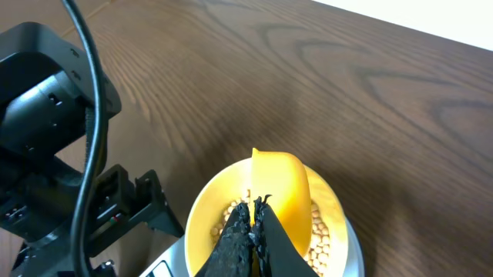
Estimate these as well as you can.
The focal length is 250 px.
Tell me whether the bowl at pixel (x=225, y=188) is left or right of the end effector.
left
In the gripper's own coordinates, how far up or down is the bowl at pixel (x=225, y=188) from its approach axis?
62 millimetres down
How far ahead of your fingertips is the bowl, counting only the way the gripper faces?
110 millimetres
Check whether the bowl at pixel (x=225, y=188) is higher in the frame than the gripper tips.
yes
